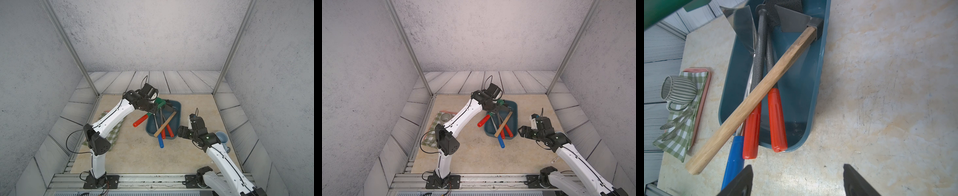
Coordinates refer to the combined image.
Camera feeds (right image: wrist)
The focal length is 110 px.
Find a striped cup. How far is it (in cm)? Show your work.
Pixel: (680, 90)
Endpoints: (676, 111), (680, 76)
Apparent span = √((680 − 676)² + (111 − 76)²) = 35 px
Real span ≈ 13.3 cm
Depth = focal length × real span / apparent span = 110 × 13.3 / 35 = 41.8 cm
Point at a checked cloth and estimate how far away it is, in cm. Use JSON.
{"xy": [676, 147], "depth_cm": 41.7}
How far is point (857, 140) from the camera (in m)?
0.212
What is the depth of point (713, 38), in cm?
49.1
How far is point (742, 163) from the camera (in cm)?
18.4
